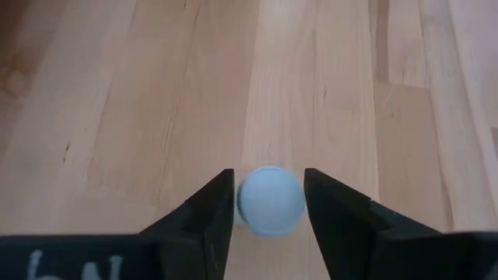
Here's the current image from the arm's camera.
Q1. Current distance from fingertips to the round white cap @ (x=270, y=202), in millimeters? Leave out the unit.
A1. 17

